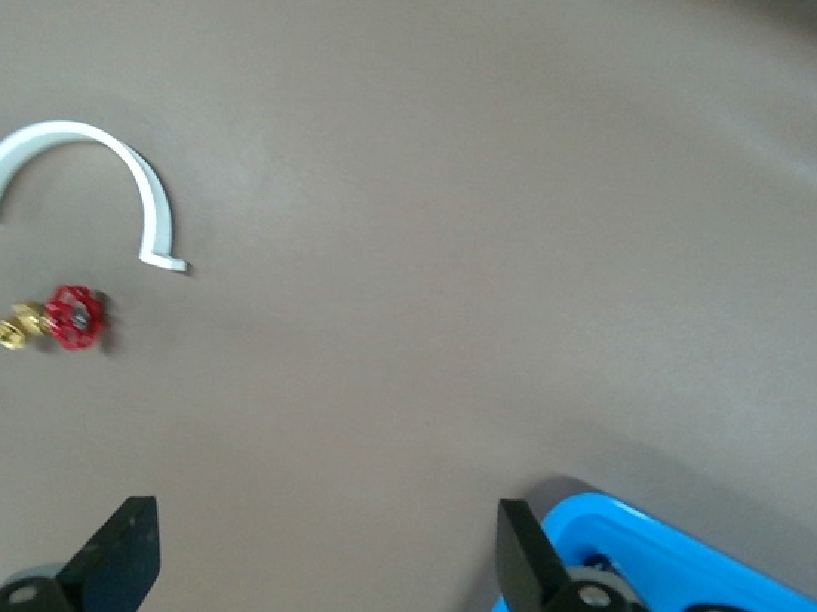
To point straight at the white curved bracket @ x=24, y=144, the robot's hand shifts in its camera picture up.
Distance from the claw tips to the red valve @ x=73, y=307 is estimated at 350 millimetres.
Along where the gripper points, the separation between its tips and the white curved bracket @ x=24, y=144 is 307 millimetres.
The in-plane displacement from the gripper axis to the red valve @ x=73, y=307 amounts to 211 millimetres to the left and 43 millimetres up.
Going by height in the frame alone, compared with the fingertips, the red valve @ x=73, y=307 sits higher.
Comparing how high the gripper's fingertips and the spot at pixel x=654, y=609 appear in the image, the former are higher.
